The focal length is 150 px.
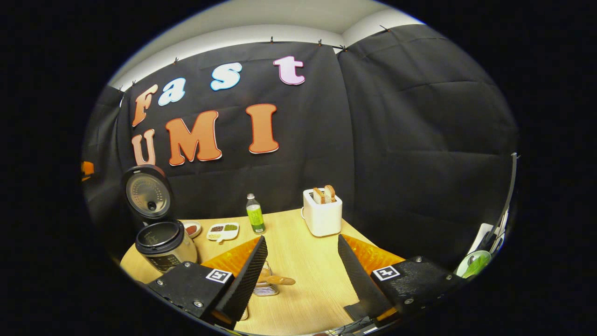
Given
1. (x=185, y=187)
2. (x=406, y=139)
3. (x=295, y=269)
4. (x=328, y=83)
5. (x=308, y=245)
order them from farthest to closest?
(x=328, y=83) > (x=185, y=187) > (x=406, y=139) > (x=308, y=245) > (x=295, y=269)

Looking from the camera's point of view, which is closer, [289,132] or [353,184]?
[289,132]

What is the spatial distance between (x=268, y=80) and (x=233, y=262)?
0.948 m

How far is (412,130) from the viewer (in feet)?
1.748

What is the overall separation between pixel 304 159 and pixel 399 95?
2.223 ft

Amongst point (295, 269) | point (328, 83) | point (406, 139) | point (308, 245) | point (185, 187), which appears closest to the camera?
point (295, 269)

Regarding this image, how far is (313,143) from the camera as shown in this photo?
84.8 centimetres

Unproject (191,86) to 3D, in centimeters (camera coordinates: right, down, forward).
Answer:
(-68.9, -61.4, 59.4)

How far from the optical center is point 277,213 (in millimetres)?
808

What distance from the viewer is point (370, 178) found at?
2.671ft

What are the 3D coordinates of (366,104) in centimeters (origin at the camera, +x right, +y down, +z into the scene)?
(38.9, -44.8, 73.6)

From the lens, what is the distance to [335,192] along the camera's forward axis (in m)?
0.937

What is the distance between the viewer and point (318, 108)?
0.819 meters

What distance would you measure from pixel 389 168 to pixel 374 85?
54.6 centimetres

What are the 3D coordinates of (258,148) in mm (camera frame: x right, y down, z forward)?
(-230, -145, 783)

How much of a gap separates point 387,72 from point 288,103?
62.7cm

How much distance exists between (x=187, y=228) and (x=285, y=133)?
2.693 ft

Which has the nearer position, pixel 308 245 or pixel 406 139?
pixel 308 245

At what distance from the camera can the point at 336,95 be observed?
32.74 inches

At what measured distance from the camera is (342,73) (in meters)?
0.817

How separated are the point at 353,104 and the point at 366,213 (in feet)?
2.618

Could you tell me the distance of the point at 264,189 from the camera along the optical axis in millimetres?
833

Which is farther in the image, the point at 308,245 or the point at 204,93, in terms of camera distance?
the point at 204,93
